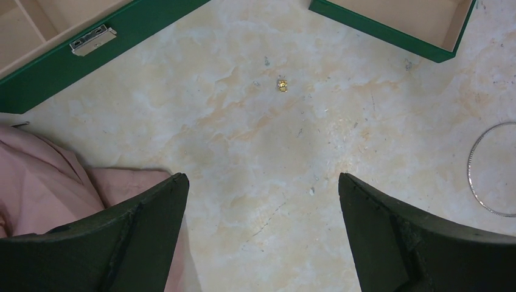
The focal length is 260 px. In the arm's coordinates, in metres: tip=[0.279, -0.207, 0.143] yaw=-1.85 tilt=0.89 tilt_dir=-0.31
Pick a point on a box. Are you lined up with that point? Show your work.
Box: pixel (61, 70)
Going straight down, the gripper lands at: (258, 166)
Offset right in the image ≈ -0.176 m
Offset up in the image ≈ 0.088 m
Image right, in the arm's axes = (cos(yaw), sin(yaw)) = (cos(-1.85), sin(-1.85)) = (-0.276, -0.961)
Image up, in the arm's axes = (-sin(yaw), cos(yaw)) = (0.961, -0.276)
Move = offset right · image right + offset up · image up = -0.176 · (-0.276, -0.961) + 0.088 · (0.961, -0.276) = (0.133, 0.145) m
Goal = tip + move = (0.279, -0.207) + (0.133, 0.145) = (0.412, -0.062) m
Length of the move = √(0.133² + 0.145²) = 0.197 m
Lined up (within 0.02 m)? 0.197 ≥ 0.02, so no
